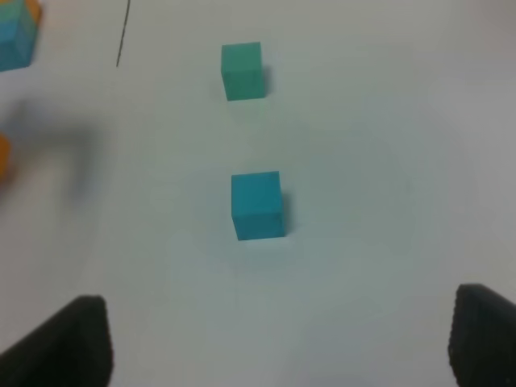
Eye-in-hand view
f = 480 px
[request] Do I correct left or right to get aligned with the teal-green block at (243,71)?
[reply] left
[request] Along the approach vector, what's the offset from the TCP to the teal-green block at (243,71) (cm)?
[reply] 39.2 cm
[request] Which side of the fingers is the blue block at (258,204) on, and how far over (cm)?
[reply] left by 0.2 cm
